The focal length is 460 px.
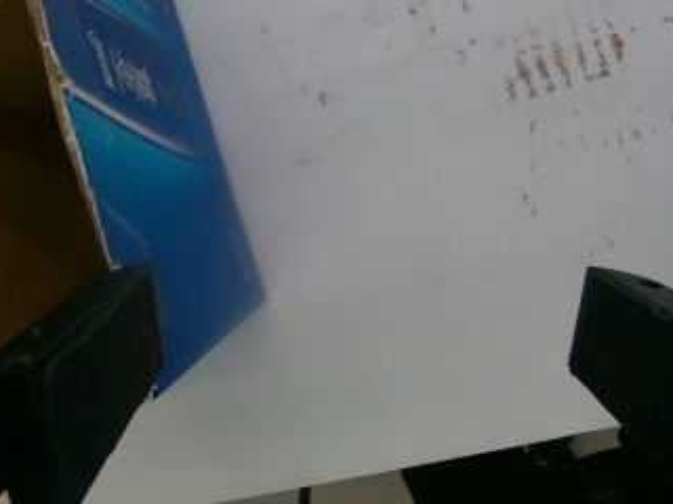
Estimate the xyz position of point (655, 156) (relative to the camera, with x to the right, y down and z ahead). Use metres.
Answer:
(0.197, -0.059, 0.288)

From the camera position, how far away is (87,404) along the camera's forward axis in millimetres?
66

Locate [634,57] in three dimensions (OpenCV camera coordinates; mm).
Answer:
(181, -118, 282)

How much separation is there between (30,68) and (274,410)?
25.0 centimetres

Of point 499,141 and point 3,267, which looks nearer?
point 3,267

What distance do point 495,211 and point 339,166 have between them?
104 mm

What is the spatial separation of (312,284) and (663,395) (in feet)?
0.802

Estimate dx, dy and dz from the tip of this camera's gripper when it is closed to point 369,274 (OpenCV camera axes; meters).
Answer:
(0.016, 0.007, 0.192)

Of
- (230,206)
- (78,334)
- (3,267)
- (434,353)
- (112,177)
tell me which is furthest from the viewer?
(434,353)

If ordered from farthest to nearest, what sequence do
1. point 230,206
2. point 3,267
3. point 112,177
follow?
point 230,206 > point 3,267 > point 112,177

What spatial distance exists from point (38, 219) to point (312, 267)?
163 mm

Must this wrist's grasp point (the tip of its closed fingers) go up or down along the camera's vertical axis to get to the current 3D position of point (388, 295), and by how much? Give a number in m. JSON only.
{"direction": "down", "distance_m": 0.021}

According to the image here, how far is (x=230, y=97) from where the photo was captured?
0.298 meters

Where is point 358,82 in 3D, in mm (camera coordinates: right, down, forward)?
(14, -108, 292)

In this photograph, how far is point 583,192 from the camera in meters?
0.293

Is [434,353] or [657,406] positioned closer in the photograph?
[657,406]

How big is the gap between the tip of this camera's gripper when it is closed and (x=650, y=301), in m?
0.059

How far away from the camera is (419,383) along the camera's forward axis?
31.3 cm

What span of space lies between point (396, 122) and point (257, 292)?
14.2 centimetres

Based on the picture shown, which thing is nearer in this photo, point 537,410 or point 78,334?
point 78,334

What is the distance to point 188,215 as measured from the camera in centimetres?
21.8

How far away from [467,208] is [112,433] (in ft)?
0.855

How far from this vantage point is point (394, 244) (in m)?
0.303

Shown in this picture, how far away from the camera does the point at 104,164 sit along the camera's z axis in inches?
6.08

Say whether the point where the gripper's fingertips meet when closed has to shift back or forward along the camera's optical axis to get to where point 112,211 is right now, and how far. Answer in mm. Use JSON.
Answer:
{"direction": "forward", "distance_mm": 38}

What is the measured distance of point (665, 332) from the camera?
7.3 centimetres

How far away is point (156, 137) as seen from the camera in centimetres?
20.4
